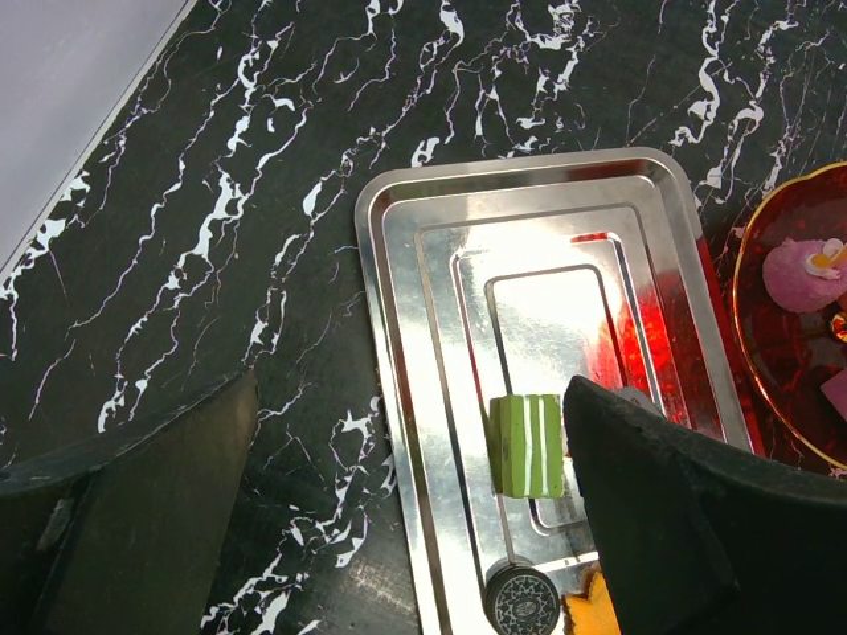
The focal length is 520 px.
I'm aiming for the pink sweet at pixel 796,290: left or right from here?
I'm going with right.
How much reach is still needed along the approach axis to get level with the pink sweet at pixel 796,290?
Still 18.3 cm.
